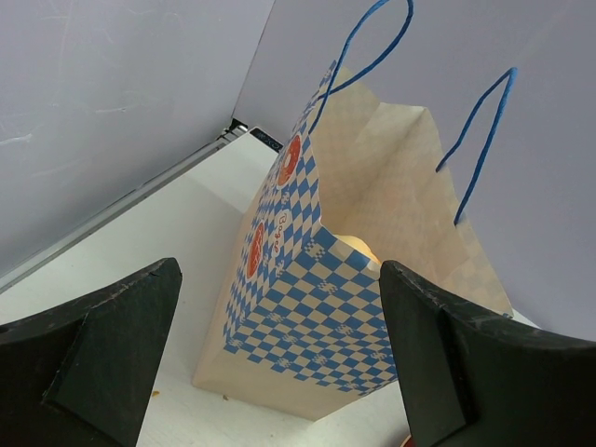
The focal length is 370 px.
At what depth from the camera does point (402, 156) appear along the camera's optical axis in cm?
43.1

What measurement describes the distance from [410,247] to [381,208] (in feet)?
0.297

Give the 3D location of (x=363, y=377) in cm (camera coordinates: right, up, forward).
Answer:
(6.5, -13.4, 32.3)

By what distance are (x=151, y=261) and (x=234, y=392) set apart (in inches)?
7.66

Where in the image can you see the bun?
(355, 248)

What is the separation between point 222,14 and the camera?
1.636 feet

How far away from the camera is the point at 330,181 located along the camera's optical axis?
49.3 cm

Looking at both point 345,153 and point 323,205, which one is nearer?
point 345,153

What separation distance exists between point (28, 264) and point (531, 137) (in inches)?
28.50

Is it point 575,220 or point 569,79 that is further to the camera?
point 575,220

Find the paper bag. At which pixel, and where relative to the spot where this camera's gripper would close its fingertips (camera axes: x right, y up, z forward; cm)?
(307,307), offset (1.8, -4.1, 11.2)

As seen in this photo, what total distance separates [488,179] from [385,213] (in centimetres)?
31.6

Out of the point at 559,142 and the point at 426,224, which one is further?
the point at 559,142

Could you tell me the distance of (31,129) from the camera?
0.330 metres

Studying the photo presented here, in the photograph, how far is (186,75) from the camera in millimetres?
512

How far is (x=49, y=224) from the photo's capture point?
43.2 centimetres

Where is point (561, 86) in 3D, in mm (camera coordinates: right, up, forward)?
(393, 204, 525)

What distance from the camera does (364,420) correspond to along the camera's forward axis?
448 mm

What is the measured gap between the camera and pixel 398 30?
0.569 m
